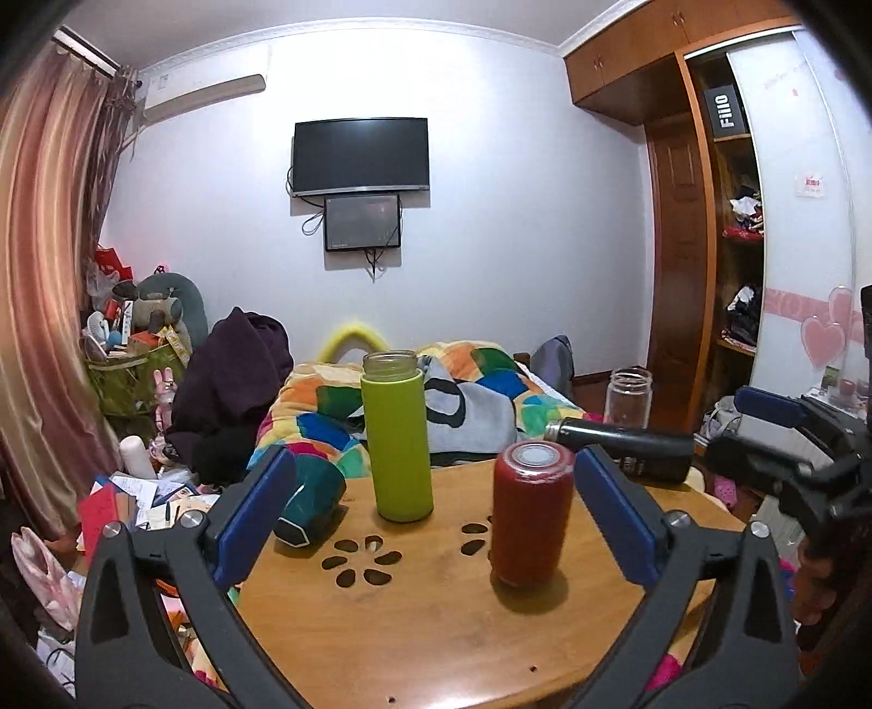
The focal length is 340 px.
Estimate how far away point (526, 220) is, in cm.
188.2
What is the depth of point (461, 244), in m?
1.833
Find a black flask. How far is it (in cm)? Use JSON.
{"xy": [622, 448], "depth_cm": 36.0}
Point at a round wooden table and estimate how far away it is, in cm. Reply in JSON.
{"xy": [436, 627], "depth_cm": 19.5}
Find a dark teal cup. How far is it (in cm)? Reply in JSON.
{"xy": [310, 505], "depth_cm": 28.5}
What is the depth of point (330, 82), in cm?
139.6
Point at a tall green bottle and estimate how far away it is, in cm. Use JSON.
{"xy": [397, 436], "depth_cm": 31.2}
